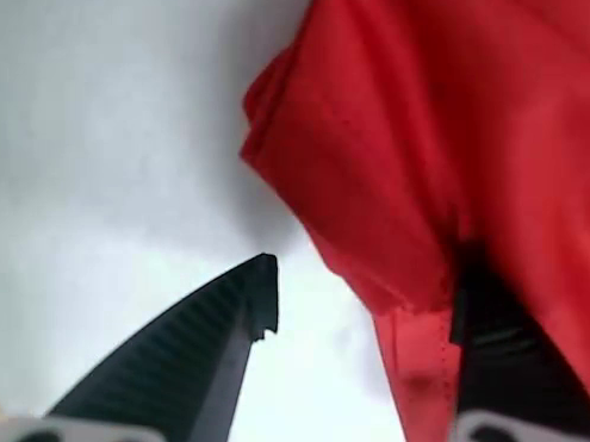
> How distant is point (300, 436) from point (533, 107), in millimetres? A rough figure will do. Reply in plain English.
~105 millimetres
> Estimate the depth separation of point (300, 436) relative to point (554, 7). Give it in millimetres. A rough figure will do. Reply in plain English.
Point (300, 436) is farther by 65 millimetres.
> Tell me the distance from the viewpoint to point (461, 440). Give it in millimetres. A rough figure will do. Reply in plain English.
I'd estimate 76 millimetres.
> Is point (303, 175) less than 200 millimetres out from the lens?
yes
